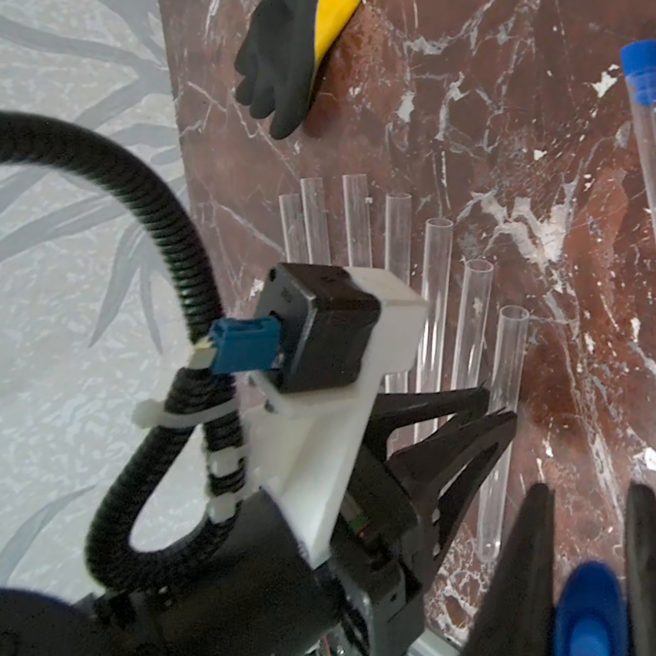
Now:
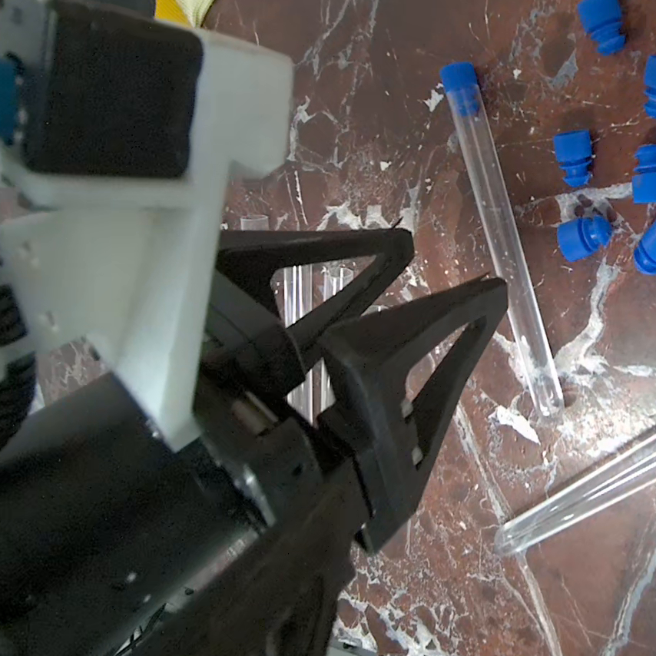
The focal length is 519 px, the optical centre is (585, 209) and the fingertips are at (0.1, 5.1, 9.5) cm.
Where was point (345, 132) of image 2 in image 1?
[498, 114]
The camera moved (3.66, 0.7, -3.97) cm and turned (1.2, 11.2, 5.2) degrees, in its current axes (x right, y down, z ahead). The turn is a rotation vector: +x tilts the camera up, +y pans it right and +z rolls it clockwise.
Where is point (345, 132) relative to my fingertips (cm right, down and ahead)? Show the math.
In image 1: (498, 114)
Lens distortion: small
Corrected for the turn = (498, 114) rotated by (-1.2, -11.2, -5.2) degrees = (381, 134)
Disparity in x = 381 - 345 = 36 px
Pixels from centre = 381 - 585 = -204 px
Depth = (focal length × move right - pixels from centre × move ahead) / disparity = (519 × 3.66 - (-204) × (-3.97)) / 36 = (1899.54 - 809.88) / 36 = 1089.66 / 36 = 30.3 cm
Right of the camera ≈ -14.0 cm
Down from the camera ≈ -4.2 cm
From the fingertips = (right, down, depth) - fingertips = (-14.0, -4.2, 30.3) - (0.1, 5.1, 9.5) = (-14.1, -9.3, 20.8) cm
Between the fingers? no
